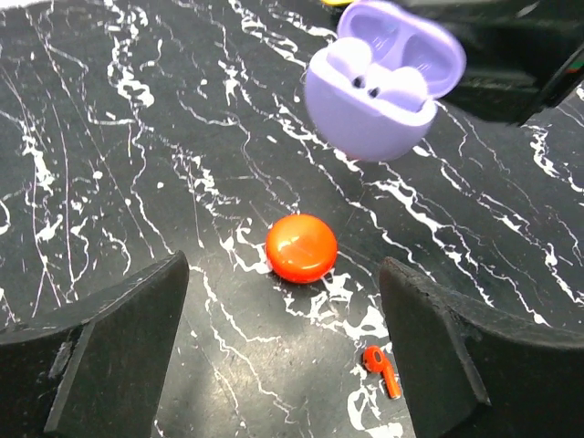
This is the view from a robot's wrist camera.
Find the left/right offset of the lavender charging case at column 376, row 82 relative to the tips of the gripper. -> Right 3.2 centimeters
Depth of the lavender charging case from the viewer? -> Approximately 12.0 centimeters
